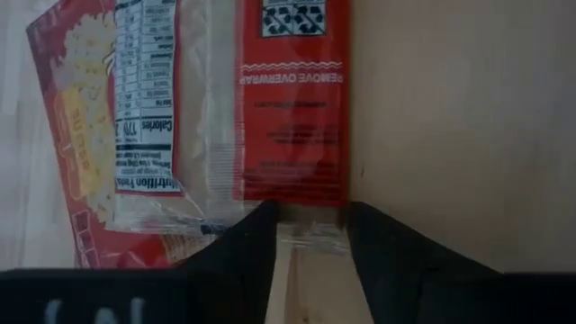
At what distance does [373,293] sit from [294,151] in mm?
49

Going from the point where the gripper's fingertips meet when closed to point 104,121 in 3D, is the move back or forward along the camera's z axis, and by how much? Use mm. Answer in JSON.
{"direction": "forward", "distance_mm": 26}

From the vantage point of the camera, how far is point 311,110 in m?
0.10

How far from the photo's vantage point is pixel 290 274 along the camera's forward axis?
10.3 centimetres

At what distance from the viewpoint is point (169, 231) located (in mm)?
115

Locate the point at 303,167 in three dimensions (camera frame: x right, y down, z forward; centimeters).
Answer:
(0.4, 0.1, 9.5)

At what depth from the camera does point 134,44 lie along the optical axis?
115 mm

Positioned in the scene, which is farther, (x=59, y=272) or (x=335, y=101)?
(x=335, y=101)

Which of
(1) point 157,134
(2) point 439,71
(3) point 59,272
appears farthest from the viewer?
(1) point 157,134

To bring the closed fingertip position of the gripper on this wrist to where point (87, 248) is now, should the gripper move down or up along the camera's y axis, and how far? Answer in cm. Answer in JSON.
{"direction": "down", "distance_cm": 2.1}

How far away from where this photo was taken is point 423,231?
3.54 inches

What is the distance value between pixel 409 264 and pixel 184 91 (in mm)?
95

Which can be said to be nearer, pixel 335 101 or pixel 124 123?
pixel 335 101

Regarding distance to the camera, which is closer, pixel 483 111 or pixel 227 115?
pixel 483 111

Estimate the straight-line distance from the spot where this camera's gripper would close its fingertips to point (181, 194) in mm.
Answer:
53

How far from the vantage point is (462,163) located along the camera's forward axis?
8.6 centimetres

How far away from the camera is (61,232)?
0.504 ft

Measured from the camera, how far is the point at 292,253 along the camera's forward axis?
0.336 ft

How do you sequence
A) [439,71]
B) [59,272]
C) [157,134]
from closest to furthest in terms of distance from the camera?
[59,272] < [439,71] < [157,134]

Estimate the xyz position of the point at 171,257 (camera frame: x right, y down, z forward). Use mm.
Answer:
(-48, 38, 118)

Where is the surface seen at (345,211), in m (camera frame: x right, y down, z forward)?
(0.018, 0.015, 0.096)

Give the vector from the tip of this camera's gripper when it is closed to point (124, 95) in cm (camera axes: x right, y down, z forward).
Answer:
(-7.7, -4.7, 0.8)

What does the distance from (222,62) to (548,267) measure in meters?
0.12

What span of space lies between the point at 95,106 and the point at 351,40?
4.76 inches

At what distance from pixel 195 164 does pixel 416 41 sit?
87mm

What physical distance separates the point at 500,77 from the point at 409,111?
1.01 inches

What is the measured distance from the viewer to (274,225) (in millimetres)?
94
